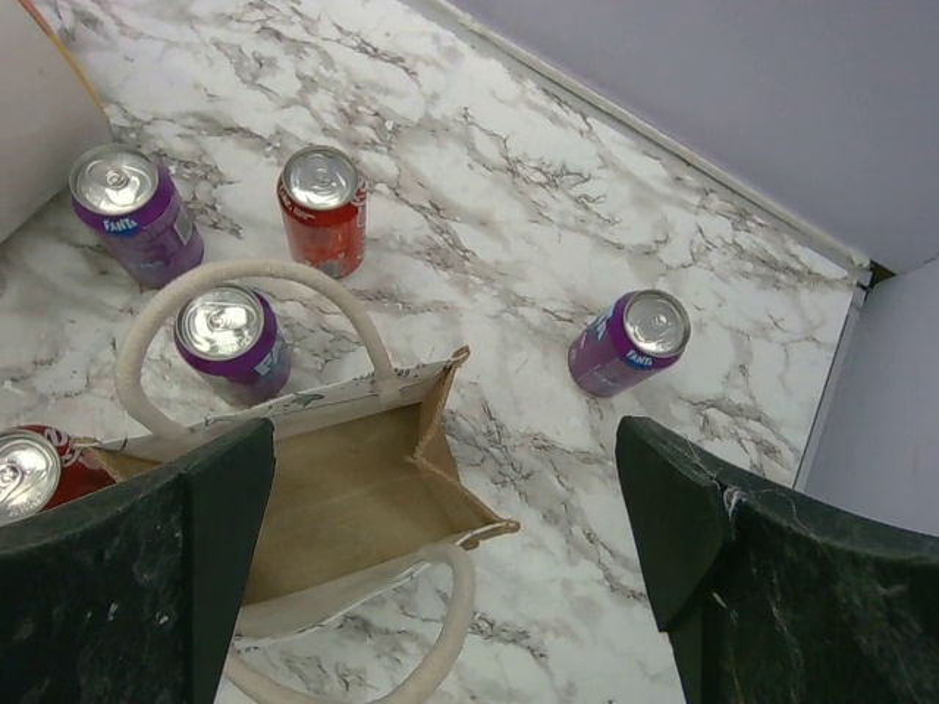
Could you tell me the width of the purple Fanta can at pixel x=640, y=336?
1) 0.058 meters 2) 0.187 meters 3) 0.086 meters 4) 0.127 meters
1) 0.058 meters
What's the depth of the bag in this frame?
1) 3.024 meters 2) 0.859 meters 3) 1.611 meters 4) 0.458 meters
4) 0.458 meters
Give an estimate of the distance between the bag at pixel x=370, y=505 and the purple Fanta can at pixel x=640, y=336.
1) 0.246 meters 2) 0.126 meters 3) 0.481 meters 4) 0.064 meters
1) 0.246 meters
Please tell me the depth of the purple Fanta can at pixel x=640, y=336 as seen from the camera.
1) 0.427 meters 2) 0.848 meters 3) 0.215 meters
1) 0.427 meters
